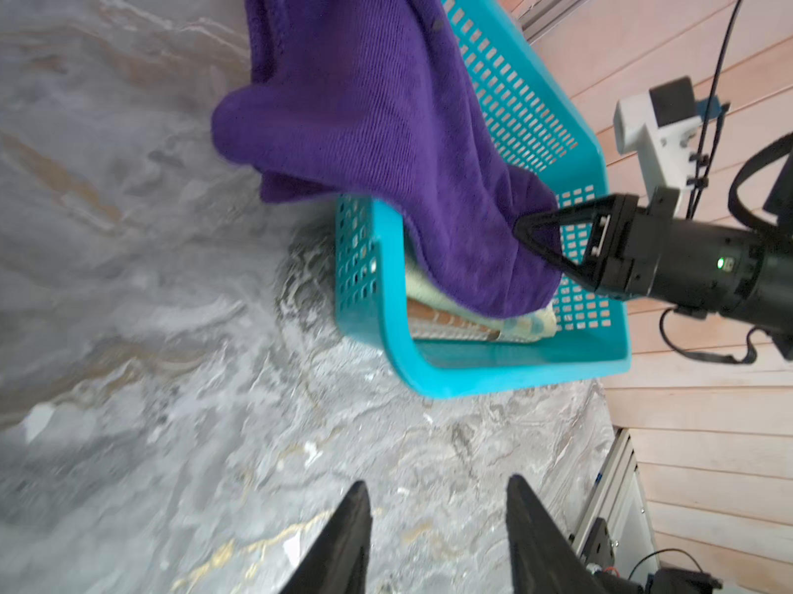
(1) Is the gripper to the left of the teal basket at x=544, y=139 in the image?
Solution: yes
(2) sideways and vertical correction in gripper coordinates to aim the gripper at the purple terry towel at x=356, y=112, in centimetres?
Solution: Go 3 centimetres to the left and 9 centimetres up.
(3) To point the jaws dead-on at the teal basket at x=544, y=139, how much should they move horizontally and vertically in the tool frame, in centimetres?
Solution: To line the gripper up with the teal basket at x=544, y=139 in its own frame, it should move 12 centimetres to the right and 8 centimetres up.
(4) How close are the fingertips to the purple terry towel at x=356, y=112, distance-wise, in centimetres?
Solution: 13 centimetres, roughly.
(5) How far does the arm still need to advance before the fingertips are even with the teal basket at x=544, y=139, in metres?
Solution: Close to 0.34 metres.
